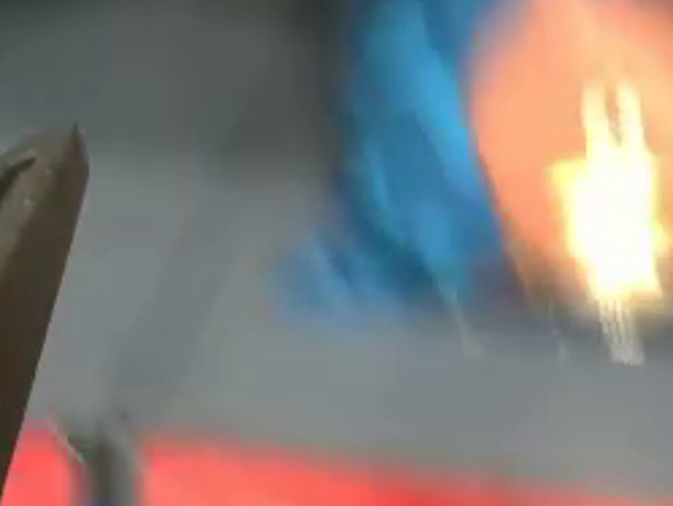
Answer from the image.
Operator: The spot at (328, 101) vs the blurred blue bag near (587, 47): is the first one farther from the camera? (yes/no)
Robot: yes
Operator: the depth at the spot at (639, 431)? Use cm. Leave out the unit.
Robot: 25.3
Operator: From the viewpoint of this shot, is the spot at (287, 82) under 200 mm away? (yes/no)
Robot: no
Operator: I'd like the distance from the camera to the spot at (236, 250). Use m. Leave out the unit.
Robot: 0.317
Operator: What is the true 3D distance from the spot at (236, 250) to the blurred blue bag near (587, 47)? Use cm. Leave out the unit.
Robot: 14.4
